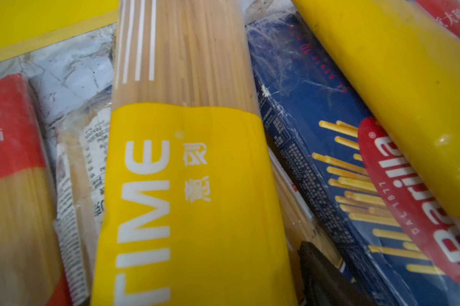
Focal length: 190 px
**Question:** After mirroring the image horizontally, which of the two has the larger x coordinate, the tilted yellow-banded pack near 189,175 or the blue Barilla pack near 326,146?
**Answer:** The tilted yellow-banded pack

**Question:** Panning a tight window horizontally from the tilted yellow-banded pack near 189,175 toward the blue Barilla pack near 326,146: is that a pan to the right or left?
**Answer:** Right

